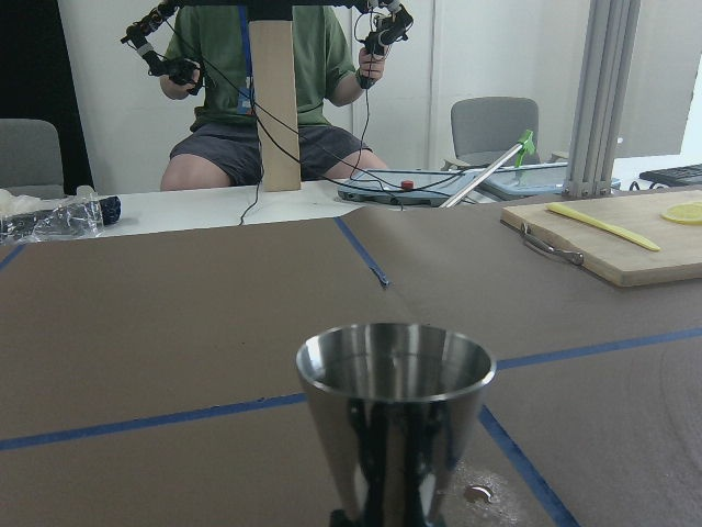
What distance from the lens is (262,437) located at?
30.7 centimetres

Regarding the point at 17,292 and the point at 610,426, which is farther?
the point at 17,292

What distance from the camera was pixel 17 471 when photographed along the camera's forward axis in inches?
11.19

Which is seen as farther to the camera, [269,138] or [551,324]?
[269,138]

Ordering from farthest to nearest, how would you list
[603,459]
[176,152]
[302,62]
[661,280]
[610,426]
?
[302,62], [176,152], [661,280], [610,426], [603,459]

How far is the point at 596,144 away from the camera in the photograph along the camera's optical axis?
74.1 cm

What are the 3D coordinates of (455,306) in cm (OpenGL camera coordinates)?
(9.4, -3.6, -45.9)

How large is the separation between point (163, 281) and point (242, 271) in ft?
0.263

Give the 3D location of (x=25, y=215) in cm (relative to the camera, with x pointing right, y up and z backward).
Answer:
(-57.8, 9.0, -90.2)

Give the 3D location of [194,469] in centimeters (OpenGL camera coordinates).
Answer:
(-8.7, -11.3, -28.4)

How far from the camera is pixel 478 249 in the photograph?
59.2cm

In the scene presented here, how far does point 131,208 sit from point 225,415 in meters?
0.982

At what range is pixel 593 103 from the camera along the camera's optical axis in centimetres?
71.6

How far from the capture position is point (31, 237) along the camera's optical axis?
84.1cm

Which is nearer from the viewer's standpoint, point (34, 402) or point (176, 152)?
point (34, 402)

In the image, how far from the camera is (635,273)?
1.593 ft

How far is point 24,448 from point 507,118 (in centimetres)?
243.0

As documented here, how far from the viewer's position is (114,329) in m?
0.434

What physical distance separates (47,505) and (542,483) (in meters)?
0.258

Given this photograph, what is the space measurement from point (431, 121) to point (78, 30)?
5.567 feet

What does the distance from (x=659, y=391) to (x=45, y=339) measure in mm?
466

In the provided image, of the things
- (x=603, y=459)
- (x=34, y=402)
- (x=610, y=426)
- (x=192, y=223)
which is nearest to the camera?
(x=603, y=459)

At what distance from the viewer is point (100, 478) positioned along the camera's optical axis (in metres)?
0.279
